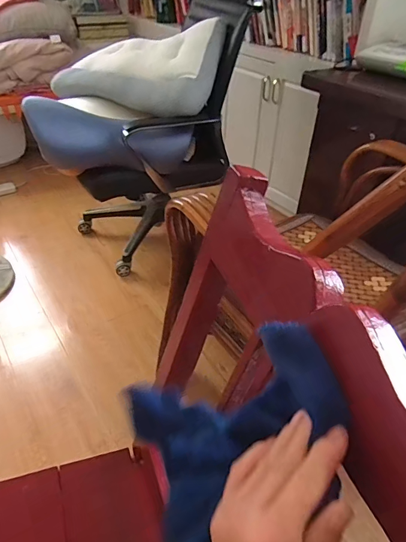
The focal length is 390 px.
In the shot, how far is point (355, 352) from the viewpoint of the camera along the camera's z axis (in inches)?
9.46

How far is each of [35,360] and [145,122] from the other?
86.2cm

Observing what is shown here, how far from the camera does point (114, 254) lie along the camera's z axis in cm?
173.3

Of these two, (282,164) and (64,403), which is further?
(282,164)

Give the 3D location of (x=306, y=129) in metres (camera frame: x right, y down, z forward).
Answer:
(0.469, -0.640, 1.788)

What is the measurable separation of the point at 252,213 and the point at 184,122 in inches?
45.40

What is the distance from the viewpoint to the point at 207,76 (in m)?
1.310

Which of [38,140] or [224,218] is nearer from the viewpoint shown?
[224,218]

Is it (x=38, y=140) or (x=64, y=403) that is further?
(x=38, y=140)

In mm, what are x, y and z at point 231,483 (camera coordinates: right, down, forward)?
(18, 137, 255)

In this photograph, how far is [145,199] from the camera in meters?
1.882

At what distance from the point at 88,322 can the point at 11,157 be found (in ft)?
4.645

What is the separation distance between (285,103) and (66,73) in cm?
95.3

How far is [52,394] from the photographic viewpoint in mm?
1177

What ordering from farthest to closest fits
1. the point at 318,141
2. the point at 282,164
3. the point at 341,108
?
1. the point at 282,164
2. the point at 318,141
3. the point at 341,108

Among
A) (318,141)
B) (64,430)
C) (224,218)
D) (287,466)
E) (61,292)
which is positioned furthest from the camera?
(61,292)

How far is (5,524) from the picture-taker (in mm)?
526

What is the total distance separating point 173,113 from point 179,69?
0.540ft

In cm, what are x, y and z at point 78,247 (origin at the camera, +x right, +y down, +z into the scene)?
(-55.5, -10.6, 176.1)

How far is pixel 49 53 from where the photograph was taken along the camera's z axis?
6.725ft

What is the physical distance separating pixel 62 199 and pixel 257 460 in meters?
2.064

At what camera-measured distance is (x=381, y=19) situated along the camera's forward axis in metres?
1.359

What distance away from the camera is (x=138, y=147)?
1.406 m
